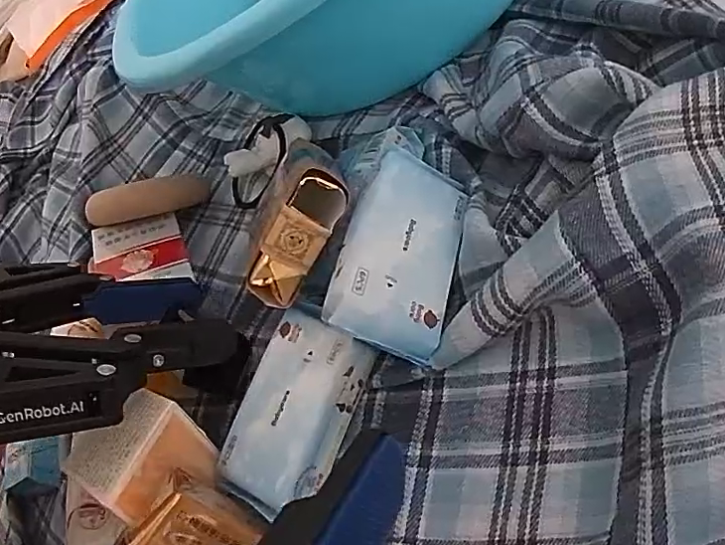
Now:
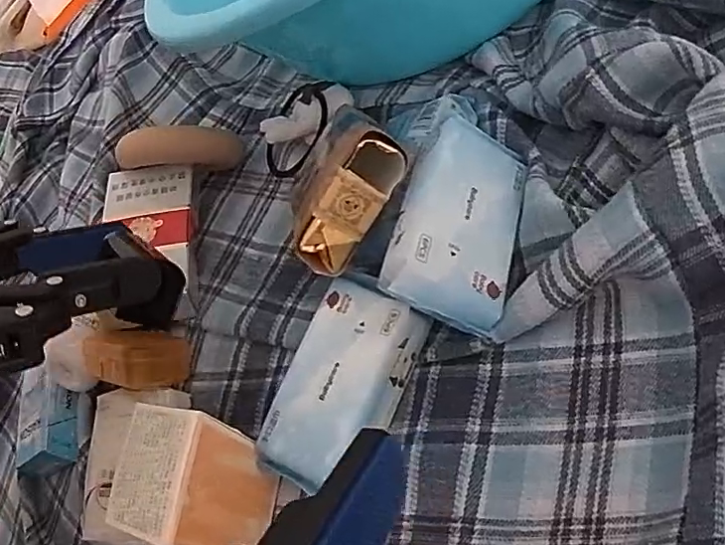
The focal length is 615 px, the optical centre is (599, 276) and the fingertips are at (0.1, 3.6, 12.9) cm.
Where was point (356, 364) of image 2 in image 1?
[304, 392]
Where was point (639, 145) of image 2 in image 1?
[575, 171]
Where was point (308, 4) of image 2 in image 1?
[263, 39]
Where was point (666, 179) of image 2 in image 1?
[592, 207]
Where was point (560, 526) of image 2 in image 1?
out of view
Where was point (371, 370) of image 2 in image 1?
[318, 397]
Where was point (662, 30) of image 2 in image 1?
[602, 54]
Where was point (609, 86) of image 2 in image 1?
[544, 113]
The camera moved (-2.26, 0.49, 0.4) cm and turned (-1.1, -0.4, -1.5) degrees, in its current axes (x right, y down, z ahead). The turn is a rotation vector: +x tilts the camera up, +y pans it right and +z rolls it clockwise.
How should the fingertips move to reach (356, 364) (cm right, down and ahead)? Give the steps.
Same point in image 1: (304, 392)
Lens distortion: too large to triangulate
Depth ≈ 20.1 cm
Right of the camera ≈ -8.5 cm
Down from the camera ≈ 3.1 cm
Offset = (right, down, depth) - fingertips = (-8.5, 3.1, 20.1) - (0.1, 3.6, 12.9) = (-8.6, -0.5, 7.2) cm
If I closed now, would that point be between the fingertips? no
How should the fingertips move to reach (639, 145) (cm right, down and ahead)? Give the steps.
Same point in image 1: (575, 171)
Lens distortion: small
Corrected for the turn = (575, 171) rotated by (1.1, 0.4, 1.5) degrees = (582, 158)
Disparity in x = 582 - 639 = -57 px
Pixels from centre = 582 - 599 = -17 px
Depth = (focal length * move right - pixels from centre * move ahead) / disparity = (615 * (-2.26) - (-17) * 0.4) / (-57) = (-1389.9 - (-6.8)) / (-57) = -1383.1 / (-57) = 24.3 cm
Right of the camera = (x - centre x) * depth / focal length = (639 - 599) * 24.3 / 615 = 1.6 cm
Down from the camera = (y - centre y) * depth / focal length = (145 - 276) * 24.3 / 615 = -5.2 cm
Offset = (right, down, depth) - fingertips = (1.6, -5.2, 24.3) - (0.1, 3.6, 12.9) = (1.5, -8.8, 11.4) cm
If I closed now, would that point be between the fingertips? no
